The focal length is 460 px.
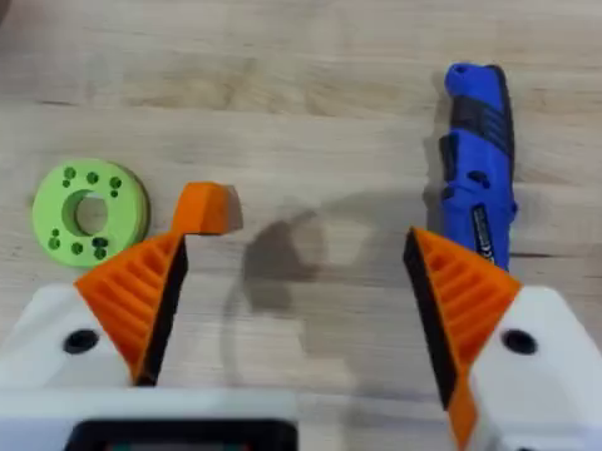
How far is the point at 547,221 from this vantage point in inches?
14.73

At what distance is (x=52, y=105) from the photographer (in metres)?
0.385

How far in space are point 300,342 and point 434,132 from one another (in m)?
0.204

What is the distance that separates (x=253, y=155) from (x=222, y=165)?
0.027 meters

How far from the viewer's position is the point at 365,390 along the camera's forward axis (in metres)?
0.373

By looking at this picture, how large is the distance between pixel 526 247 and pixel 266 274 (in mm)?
210

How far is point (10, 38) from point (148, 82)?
12.9 centimetres

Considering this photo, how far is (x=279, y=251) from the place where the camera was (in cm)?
37.8

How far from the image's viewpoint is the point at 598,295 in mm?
372

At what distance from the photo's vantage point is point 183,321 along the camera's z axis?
0.377 m

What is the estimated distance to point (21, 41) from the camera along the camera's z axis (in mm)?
388

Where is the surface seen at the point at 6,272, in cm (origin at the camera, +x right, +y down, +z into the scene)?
(-24.9, 4.0, 38.2)

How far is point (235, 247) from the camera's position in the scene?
0.378 m

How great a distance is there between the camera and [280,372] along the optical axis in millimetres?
375

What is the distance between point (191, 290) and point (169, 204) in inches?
2.88

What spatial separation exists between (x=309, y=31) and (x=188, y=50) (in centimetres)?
10.3

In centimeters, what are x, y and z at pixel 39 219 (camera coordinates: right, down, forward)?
(-20.9, -0.5, 36.2)

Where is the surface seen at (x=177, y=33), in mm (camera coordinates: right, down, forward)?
(-105, -164, 385)
